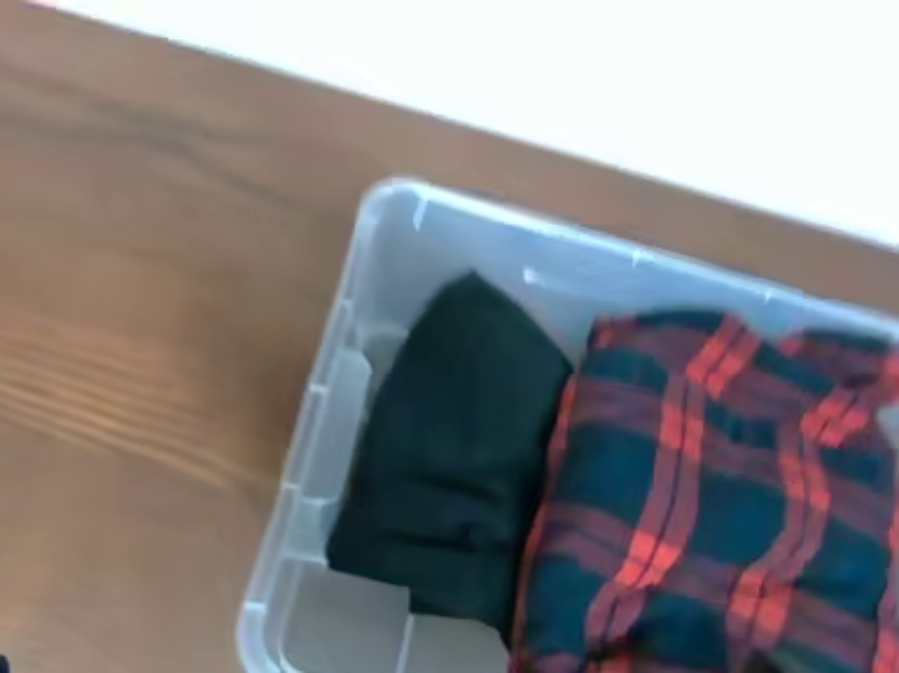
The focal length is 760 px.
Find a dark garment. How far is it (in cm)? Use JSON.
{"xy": [715, 540], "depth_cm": 39.1}
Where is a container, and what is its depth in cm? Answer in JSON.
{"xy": [367, 662], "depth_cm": 45.0}
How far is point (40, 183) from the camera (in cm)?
55.0
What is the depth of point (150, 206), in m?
0.556
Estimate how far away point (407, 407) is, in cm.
41.8
